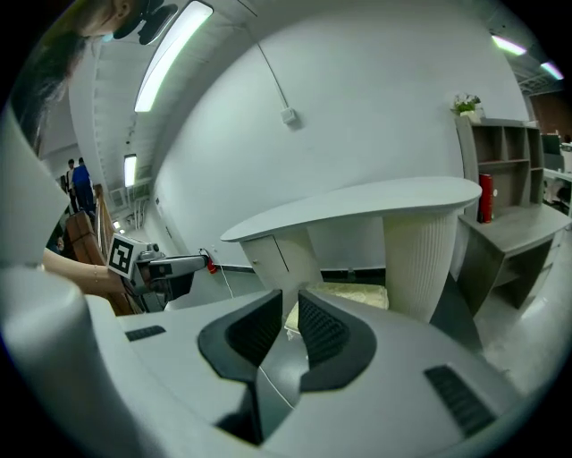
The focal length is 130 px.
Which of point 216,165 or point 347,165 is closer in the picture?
point 347,165

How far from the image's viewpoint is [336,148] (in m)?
0.772

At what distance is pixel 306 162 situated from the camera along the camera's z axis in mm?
897

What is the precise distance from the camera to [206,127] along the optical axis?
3.716ft

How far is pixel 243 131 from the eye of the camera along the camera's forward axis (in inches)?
38.83

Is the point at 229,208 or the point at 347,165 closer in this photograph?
the point at 347,165

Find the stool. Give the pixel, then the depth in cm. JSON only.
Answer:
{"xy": [353, 292], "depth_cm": 46.6}

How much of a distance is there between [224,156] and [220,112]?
1.463 feet

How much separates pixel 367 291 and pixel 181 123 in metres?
2.496

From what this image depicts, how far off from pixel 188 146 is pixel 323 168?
68.25 inches

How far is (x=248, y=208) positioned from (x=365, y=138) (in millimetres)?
1141

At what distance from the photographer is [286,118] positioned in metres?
0.792

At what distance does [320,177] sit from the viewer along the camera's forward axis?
2.948 ft

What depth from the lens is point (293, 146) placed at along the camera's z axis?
883mm

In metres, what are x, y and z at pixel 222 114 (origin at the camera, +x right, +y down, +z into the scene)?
(-0.612, -1.044, 0.992)

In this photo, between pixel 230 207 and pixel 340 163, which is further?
pixel 230 207

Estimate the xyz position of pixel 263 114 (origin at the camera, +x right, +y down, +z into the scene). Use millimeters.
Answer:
(-190, -854, 865)

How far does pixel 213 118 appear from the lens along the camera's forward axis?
1052 millimetres
